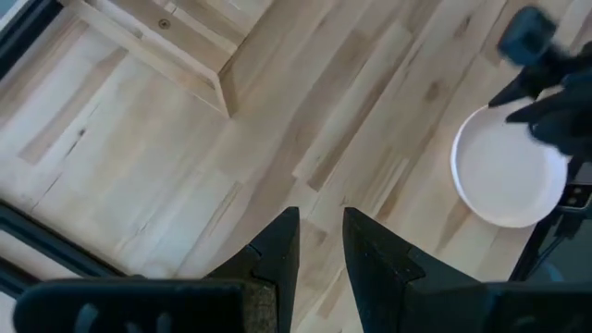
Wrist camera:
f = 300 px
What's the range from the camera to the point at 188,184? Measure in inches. approximately 15 inches
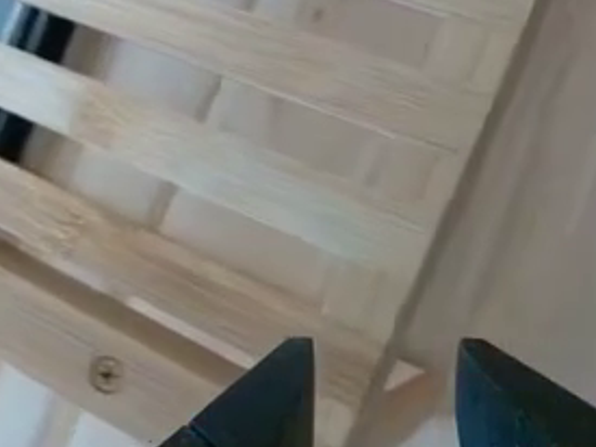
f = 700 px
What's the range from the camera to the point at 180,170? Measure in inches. approximately 6 inches
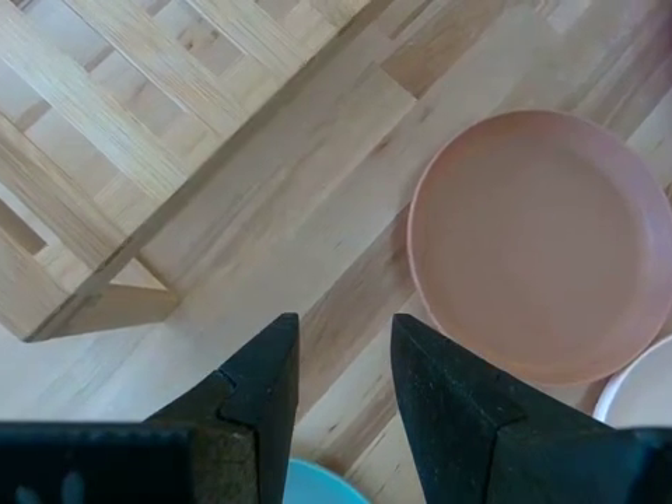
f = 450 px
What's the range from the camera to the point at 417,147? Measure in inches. approximately 13 inches
